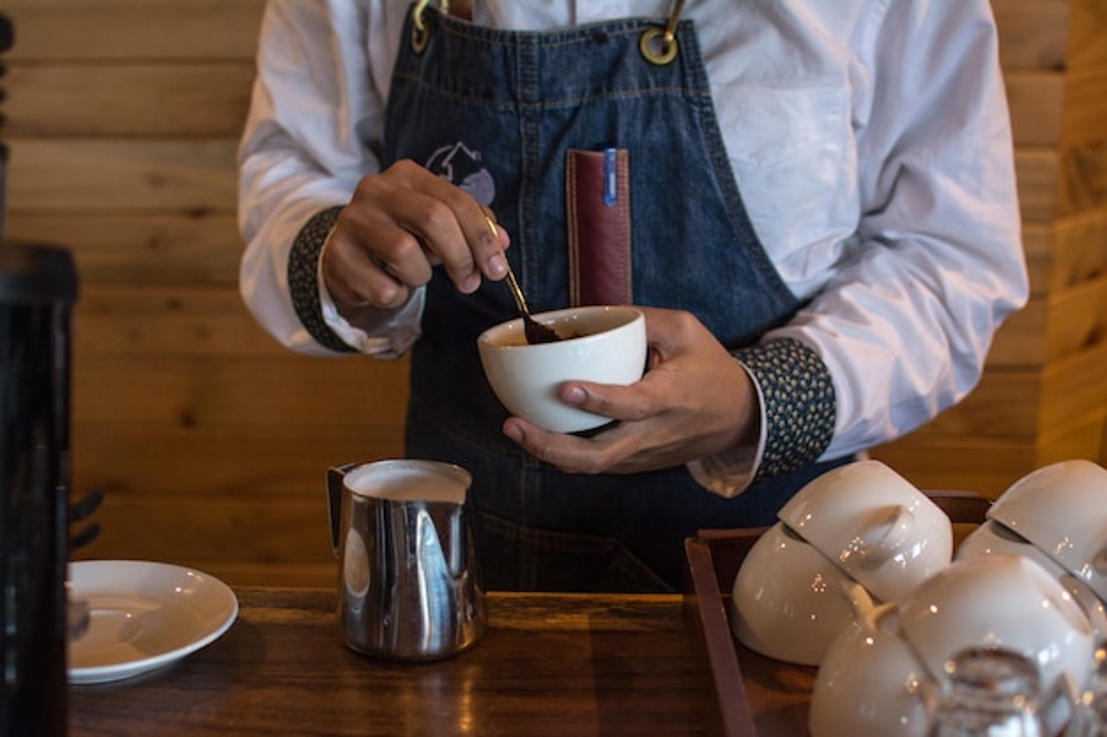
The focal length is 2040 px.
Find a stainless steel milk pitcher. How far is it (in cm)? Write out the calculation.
Location: (405, 559)
Edges: (386, 462), (425, 660)
Apparent span = √((425 - 386)² + (660 - 462)²) = 202 px
Actual span ≈ 12.2 cm
Distance from the camera = focal length · actual span / apparent span = 2040 · 12.2 / 202 = 123.2 cm
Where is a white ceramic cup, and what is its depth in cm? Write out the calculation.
Location: (1000, 615)
Edges: (900, 601), (1093, 633)
Apparent span = √((1093 - 900)² + (633 - 601)²) = 196 px
Actual span ≈ 10.0 cm
Distance from the camera = focal length · actual span / apparent span = 2040 · 10.0 / 196 = 104.1 cm
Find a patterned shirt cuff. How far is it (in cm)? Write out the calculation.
Location: (310, 278)
Edges: (312, 216), (324, 347)
Apparent span = √((324 - 312)² + (347 - 216)²) = 132 px
Actual span ≈ 9.8 cm
Distance from the camera = focal length · actual span / apparent span = 2040 · 9.8 / 132 = 151.5 cm
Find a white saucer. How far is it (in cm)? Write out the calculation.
Location: (144, 617)
Edges: (69, 642), (234, 594)
Apparent span = √((234 - 69)² + (642 - 594)²) = 172 px
Actual span ≈ 10.7 cm
Distance from the camera = focal length · actual span / apparent span = 2040 · 10.7 / 172 = 126.9 cm
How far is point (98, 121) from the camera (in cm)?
215.5
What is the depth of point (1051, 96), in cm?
200.4
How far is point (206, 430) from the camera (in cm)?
225.4
